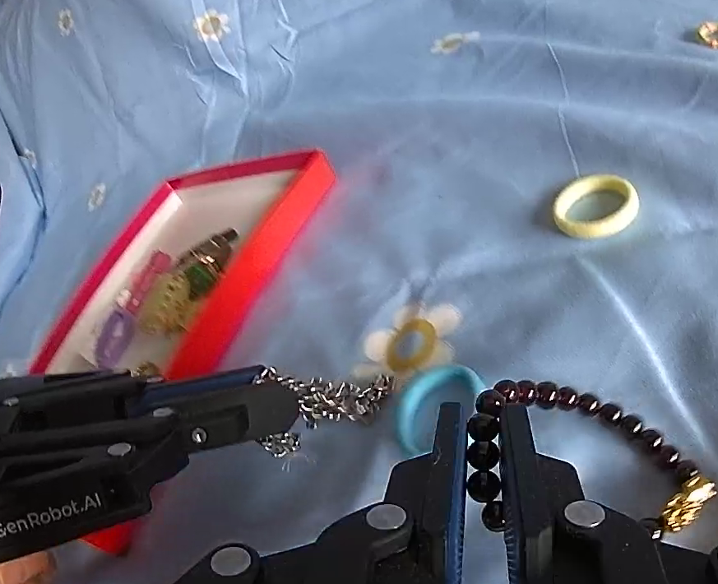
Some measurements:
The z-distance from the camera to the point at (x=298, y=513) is 17.4 cm.
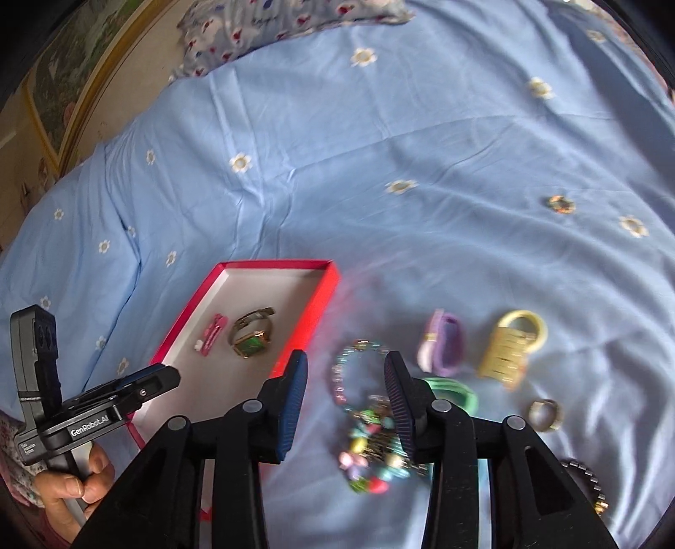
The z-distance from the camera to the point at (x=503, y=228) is 22.1 cm.
